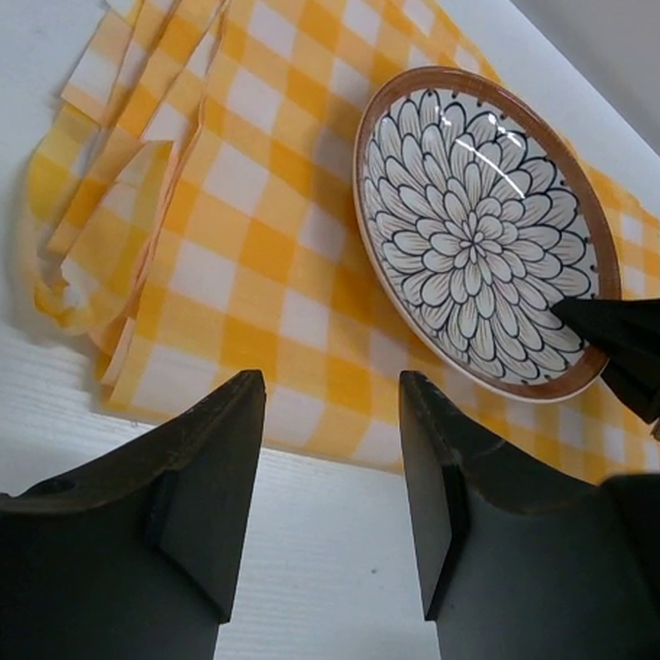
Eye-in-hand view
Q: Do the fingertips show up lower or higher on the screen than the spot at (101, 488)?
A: higher
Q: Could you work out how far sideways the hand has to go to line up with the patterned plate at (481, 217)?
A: 8.5 centimeters to the right
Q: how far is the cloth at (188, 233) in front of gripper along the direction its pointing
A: around 9.6 centimeters
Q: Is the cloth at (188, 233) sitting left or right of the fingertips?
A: left
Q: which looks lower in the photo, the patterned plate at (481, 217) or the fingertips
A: the fingertips
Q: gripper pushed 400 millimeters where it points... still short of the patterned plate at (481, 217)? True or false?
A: false
